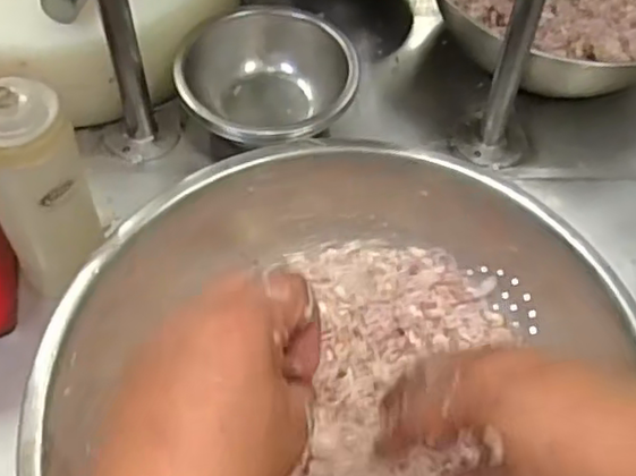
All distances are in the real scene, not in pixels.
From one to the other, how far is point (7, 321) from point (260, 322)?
0.359 m

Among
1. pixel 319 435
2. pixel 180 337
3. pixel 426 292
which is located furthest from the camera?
pixel 426 292

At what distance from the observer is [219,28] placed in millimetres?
673

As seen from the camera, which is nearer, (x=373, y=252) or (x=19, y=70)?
(x=373, y=252)

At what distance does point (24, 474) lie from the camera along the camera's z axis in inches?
16.21

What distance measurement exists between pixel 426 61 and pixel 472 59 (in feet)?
0.159

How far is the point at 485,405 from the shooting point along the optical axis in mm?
320

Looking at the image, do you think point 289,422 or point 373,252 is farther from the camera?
point 373,252

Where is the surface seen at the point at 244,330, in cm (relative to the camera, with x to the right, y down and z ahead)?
(-2.7, 3.4, 28.7)

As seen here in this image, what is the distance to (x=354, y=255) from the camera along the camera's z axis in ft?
1.859

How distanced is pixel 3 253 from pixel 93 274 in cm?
12.7

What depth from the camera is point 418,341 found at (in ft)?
1.701

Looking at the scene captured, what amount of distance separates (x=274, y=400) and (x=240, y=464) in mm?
26

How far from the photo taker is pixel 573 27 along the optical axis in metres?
0.715

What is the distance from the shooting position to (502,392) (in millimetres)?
320

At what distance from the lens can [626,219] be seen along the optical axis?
2.183ft

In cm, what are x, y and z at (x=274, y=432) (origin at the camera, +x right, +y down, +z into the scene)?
(-1.6, 7.1, 29.1)

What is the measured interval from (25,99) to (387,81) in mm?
406

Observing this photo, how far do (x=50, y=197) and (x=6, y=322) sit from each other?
13.2cm

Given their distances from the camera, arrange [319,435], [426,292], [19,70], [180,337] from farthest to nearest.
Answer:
1. [19,70]
2. [426,292]
3. [319,435]
4. [180,337]

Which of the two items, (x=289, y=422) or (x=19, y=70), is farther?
(x=19, y=70)

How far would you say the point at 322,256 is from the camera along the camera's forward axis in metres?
0.562

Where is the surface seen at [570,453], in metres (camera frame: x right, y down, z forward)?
(0.100, 0.084, 0.304)
